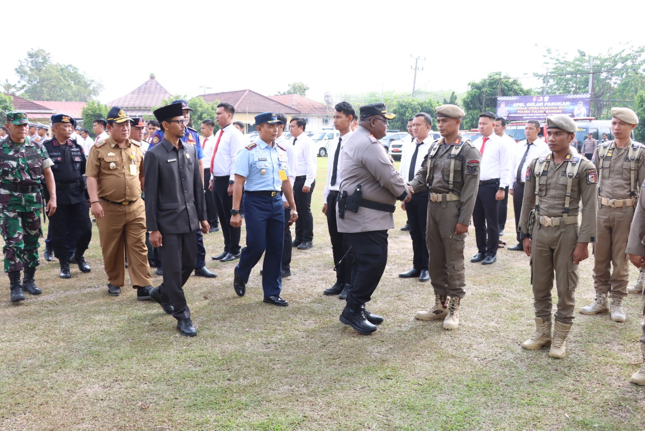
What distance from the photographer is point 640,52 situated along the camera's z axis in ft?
173

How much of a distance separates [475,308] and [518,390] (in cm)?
176

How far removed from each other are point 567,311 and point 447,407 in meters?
1.53

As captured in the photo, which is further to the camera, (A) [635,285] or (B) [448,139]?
(A) [635,285]

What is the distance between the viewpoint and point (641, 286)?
5.63 m

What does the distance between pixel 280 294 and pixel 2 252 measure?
5098mm

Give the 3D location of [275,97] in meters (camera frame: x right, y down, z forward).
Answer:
(-6.21, -15.75, 64.00)

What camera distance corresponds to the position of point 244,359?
3885mm

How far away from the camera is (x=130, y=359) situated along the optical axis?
3.88m

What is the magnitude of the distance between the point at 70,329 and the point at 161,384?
162cm

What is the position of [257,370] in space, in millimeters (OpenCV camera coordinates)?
(-502, 1196, 3699)

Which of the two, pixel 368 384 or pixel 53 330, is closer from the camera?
pixel 368 384

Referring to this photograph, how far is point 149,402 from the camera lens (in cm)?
324

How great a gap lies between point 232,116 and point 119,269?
9.29 feet

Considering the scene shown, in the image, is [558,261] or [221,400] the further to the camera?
[558,261]

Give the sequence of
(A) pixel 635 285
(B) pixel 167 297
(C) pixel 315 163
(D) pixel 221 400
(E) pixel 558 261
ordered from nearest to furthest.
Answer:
1. (D) pixel 221 400
2. (E) pixel 558 261
3. (B) pixel 167 297
4. (A) pixel 635 285
5. (C) pixel 315 163

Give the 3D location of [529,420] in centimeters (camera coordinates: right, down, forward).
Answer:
(131, 130, 303)

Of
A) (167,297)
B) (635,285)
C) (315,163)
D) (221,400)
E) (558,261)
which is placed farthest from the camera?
(315,163)

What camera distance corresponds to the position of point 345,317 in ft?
14.8

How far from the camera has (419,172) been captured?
4977 mm

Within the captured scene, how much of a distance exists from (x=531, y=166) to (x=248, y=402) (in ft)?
9.97

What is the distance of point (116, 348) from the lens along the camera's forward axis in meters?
4.09

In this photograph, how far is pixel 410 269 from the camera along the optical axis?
6.54m
